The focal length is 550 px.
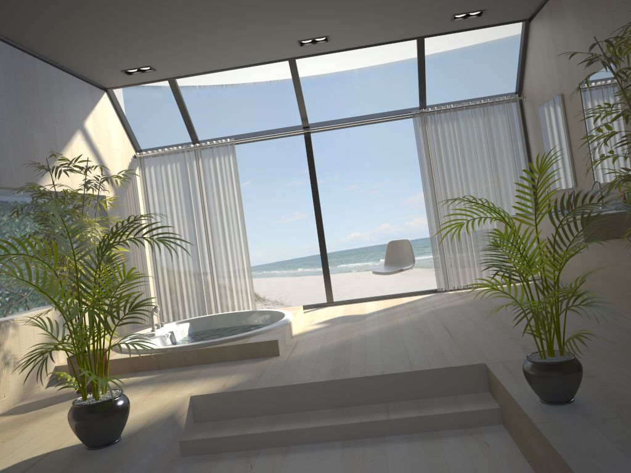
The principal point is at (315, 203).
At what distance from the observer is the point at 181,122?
15889 mm

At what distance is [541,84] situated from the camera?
5.53 m

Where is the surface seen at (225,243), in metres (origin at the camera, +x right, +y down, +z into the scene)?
(-1.06, 0.47, 6.38)

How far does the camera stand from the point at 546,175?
5760 millimetres

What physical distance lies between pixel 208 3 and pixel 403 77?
42.5 feet

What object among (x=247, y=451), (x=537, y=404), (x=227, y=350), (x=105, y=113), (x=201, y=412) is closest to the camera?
(x=537, y=404)

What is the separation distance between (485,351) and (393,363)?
0.59 meters

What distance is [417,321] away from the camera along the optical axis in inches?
189

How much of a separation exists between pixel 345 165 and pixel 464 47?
489cm

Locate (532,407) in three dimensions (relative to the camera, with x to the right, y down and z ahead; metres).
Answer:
(0.99, 0.93, 2.50)

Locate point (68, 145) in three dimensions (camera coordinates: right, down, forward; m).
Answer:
(-2.28, -0.54, 5.04)

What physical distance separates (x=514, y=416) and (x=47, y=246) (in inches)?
96.2

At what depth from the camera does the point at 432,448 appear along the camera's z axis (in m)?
2.82

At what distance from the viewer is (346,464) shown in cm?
277

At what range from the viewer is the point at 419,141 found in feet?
20.3

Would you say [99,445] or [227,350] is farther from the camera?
[227,350]

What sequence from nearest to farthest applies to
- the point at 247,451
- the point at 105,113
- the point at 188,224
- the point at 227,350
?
the point at 247,451 → the point at 227,350 → the point at 105,113 → the point at 188,224

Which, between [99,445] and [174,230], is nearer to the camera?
[99,445]

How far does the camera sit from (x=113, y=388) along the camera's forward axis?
3.91 metres

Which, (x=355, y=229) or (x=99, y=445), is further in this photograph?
(x=355, y=229)

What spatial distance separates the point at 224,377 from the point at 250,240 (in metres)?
12.6

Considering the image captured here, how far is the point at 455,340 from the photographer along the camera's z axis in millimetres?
3918

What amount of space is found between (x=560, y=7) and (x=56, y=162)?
4635mm
